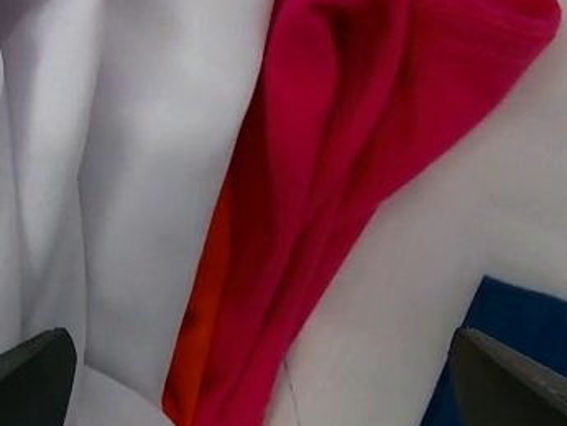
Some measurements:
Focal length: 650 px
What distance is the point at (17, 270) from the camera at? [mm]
Around 132 millimeters
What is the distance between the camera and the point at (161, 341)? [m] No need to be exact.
Around 0.17 meters
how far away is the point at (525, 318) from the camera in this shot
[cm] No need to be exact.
Around 18 centimeters
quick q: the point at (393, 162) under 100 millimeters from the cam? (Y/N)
N
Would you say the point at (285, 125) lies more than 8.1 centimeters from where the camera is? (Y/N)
Y
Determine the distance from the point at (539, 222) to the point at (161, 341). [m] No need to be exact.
Around 0.11 meters
